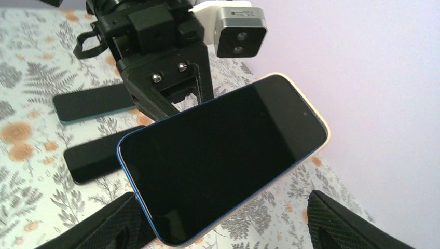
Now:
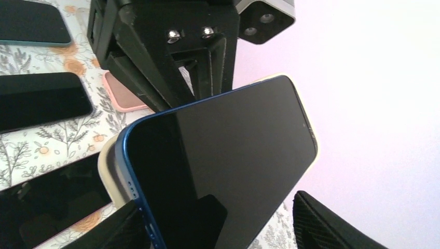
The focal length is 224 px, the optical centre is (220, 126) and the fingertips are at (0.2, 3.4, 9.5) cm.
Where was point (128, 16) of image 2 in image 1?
[125, 76]
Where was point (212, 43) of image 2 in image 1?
[192, 72]
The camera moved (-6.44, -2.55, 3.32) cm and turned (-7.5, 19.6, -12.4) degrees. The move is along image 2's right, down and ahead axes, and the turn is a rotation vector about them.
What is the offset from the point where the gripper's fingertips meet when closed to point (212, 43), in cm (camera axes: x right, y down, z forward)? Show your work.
Match in image 1: (192, 72)
Lens distortion: small
With the camera's turn undone = (192, 72) rotated by (7.5, -19.6, 12.4) degrees = (123, 18)
Shift in x = 123 - 212 = -89 px
Pixels from centre = 123 - 220 = -97 px
Depth = (focal length * move right - pixels from centre * move ahead) / shift = (224 * (-6.44) - (-97) * 3.32) / (-89) = (-1442.56 - (-322.04)) / (-89) = -1120.52 / (-89) = 12.6 cm
Right of the camera = (x - centre x) * depth / focal length = (212 - 220) * 12.6 / 224 = -0.5 cm
Down from the camera = (y - centre y) * depth / focal length = (43 - 126) * 12.6 / 224 = -4.7 cm
Offset = (right, down, depth) - fingertips = (-0.5, -4.7, 12.6) - (0.2, 3.4, 9.5) = (-0.7, -8.1, 3.1) cm
Would closing now pinch that exact spot? no
